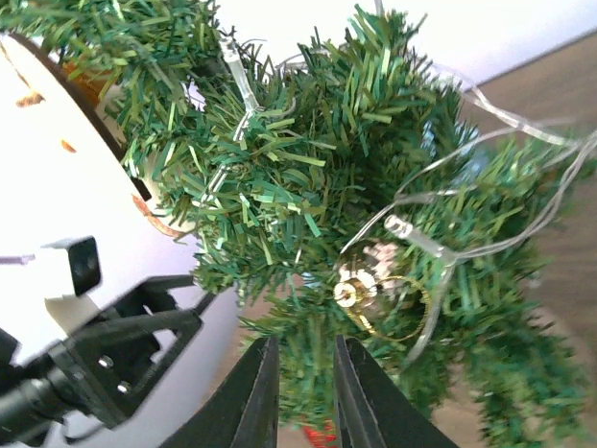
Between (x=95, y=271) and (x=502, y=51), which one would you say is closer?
(x=95, y=271)

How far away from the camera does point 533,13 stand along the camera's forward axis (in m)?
0.552

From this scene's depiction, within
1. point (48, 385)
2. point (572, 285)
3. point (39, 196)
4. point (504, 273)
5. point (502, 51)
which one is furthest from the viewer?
point (39, 196)

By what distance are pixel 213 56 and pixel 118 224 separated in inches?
26.55

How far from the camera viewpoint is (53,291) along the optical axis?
0.270 metres

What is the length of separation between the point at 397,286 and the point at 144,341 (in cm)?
20.7

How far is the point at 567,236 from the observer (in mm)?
380

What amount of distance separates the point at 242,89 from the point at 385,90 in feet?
0.181

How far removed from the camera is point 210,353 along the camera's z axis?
812mm

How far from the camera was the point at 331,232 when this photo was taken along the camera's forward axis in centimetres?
19.5

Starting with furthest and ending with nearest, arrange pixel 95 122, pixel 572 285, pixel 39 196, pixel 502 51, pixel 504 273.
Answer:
pixel 39 196
pixel 502 51
pixel 572 285
pixel 95 122
pixel 504 273

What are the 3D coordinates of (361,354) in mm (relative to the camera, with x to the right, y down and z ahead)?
(14, 28, 80)

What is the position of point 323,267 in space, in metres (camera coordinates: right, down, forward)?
(0.013, 0.022, 0.193)

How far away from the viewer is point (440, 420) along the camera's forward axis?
1.211 ft

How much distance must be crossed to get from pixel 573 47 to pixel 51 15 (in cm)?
64.6

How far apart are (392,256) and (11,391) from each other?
11.81 inches

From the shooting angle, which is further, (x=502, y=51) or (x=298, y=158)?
(x=502, y=51)

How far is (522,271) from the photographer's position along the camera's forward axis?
131mm

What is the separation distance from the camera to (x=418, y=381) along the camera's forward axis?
140mm

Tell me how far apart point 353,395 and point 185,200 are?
11.1 cm

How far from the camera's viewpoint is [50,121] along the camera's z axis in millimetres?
184

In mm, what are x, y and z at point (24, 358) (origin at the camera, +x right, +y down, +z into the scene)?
(-449, 220, 607)

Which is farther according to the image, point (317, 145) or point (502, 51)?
point (502, 51)
